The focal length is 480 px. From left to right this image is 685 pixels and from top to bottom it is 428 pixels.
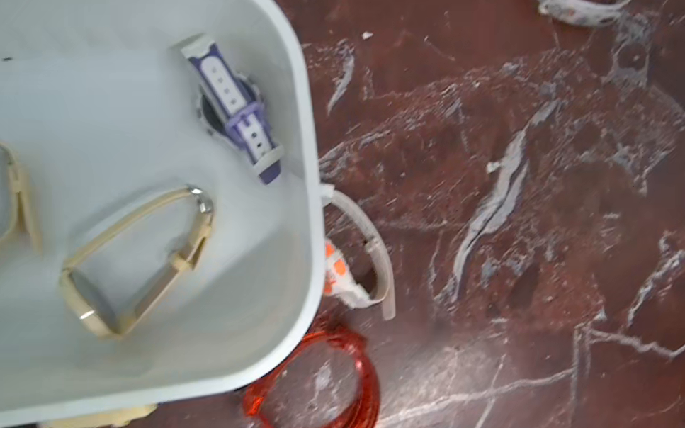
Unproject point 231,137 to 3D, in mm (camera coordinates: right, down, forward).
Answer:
(-52, -33, 224)

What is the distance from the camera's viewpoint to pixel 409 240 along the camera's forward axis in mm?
271

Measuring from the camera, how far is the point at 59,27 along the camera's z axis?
223 millimetres

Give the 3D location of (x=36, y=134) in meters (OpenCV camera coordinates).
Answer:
(-0.153, -0.037, 0.238)

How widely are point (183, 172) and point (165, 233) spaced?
0.031 metres

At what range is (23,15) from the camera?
213 millimetres

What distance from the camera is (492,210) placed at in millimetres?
280

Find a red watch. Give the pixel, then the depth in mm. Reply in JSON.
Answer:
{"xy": [312, 404], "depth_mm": 256}

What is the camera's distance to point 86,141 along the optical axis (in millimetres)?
242

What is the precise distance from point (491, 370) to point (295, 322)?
140mm

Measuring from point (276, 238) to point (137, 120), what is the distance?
0.299 feet

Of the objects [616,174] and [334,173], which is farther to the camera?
[616,174]

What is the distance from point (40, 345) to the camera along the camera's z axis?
21.4cm

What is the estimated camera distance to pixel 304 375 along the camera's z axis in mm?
256

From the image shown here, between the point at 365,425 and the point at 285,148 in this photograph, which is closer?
the point at 285,148

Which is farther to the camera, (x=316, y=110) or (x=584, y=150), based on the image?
(x=584, y=150)

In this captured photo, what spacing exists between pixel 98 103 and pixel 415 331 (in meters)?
0.203

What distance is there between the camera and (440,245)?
0.273m
